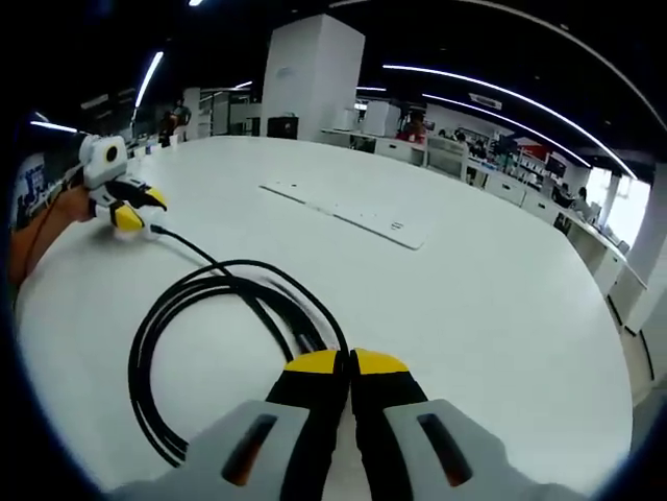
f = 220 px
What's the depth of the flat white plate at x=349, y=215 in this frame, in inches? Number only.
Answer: 12.3
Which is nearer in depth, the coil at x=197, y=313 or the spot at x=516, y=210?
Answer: coil at x=197, y=313
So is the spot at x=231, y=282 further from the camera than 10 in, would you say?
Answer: Nope
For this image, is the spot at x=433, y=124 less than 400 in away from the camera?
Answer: Yep
